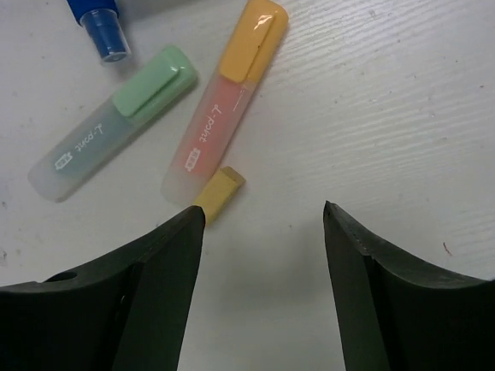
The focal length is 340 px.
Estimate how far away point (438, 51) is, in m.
0.171
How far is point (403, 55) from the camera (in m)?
0.173
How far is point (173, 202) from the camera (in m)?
0.196
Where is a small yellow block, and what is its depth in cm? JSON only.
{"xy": [226, 180], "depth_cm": 17.4}
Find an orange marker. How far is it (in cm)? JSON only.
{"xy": [257, 35], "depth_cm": 16.8}
